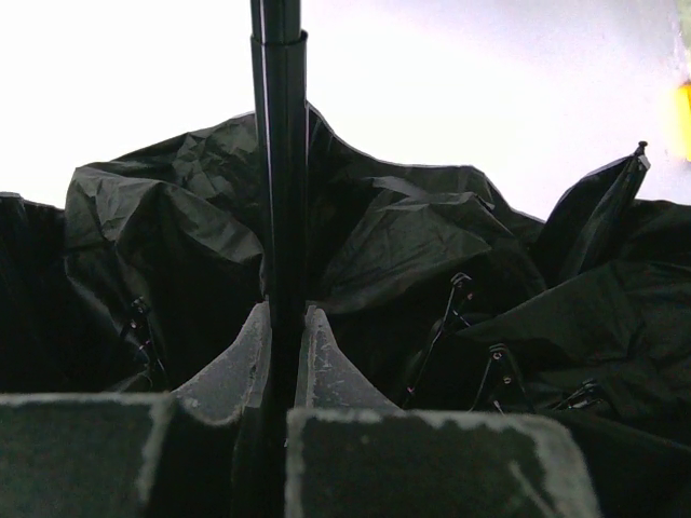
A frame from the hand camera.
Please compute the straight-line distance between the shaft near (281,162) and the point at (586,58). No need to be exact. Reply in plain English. 519 mm or so.
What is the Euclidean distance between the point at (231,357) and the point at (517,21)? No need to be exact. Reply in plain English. About 499 mm apart.
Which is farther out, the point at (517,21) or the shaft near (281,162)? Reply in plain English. The point at (517,21) is the farther one.
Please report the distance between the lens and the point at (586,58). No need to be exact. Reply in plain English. It's roughly 494 mm from the lens.
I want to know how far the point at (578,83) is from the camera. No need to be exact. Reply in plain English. 503 mm from the camera.
